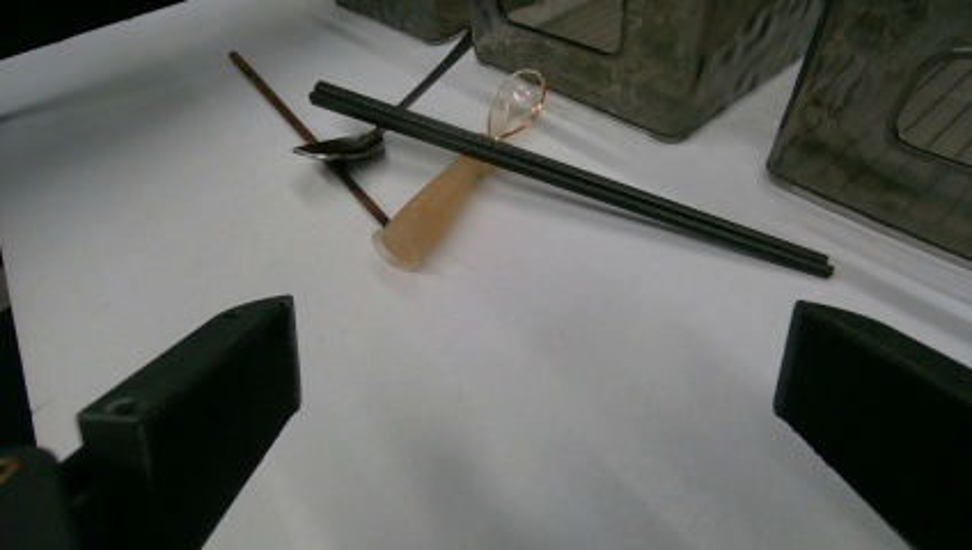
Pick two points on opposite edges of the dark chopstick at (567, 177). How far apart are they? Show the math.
Actual span ≈ 23.3 cm
Edge pixels: (314, 90), (832, 269)
Span in pixels = √((832 - 314)² + (269 - 90)²) = 548 px
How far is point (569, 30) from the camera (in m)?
0.24
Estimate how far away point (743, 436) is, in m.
0.14
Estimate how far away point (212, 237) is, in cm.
22.6
